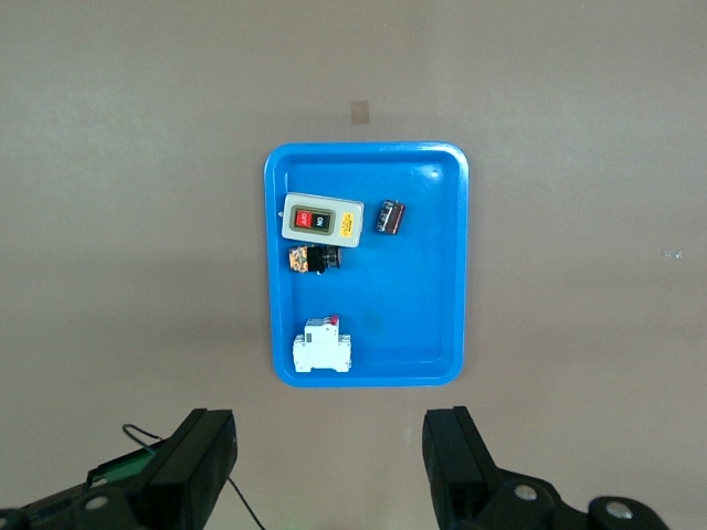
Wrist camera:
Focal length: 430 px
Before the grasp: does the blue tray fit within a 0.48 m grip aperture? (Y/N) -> Y
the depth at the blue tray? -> The camera is 0.608 m from the blue tray.
